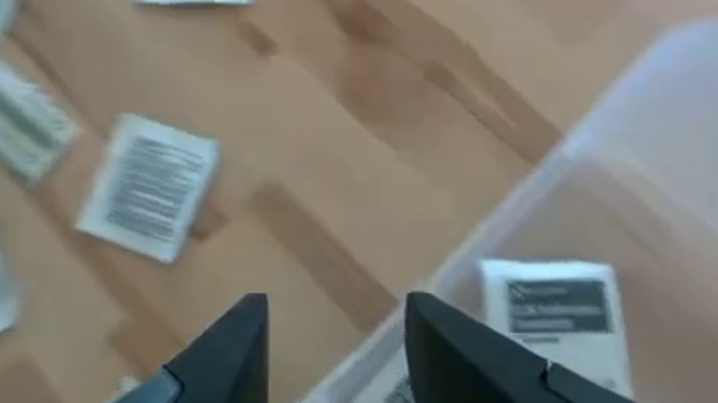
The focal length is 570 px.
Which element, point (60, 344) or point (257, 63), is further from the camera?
point (257, 63)

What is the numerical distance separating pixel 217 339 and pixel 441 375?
0.115 feet

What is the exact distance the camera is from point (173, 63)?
0.26 m

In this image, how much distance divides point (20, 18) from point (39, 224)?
0.10 metres

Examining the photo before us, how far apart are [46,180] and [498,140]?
0.660 ft

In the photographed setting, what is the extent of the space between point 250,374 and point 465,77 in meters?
0.21

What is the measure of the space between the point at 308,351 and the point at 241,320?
0.15m

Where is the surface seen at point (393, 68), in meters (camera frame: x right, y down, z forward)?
(0.015, -0.059, 0.259)

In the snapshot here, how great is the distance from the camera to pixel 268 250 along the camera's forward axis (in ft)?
0.79

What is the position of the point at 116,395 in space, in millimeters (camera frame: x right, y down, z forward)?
(-101, 81, 224)

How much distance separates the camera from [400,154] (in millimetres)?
250

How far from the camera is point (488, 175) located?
24.8 cm

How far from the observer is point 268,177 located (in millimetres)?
246

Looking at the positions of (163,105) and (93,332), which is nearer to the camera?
(93,332)

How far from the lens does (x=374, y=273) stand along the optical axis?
0.780ft

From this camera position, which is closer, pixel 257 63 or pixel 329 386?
pixel 329 386

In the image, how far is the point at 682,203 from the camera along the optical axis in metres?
0.24

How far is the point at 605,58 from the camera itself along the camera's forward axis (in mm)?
260

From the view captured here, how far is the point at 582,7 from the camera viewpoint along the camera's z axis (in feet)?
0.87

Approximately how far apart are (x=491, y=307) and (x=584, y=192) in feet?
0.21

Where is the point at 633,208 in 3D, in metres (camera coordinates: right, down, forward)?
(0.111, 0.003, 0.245)
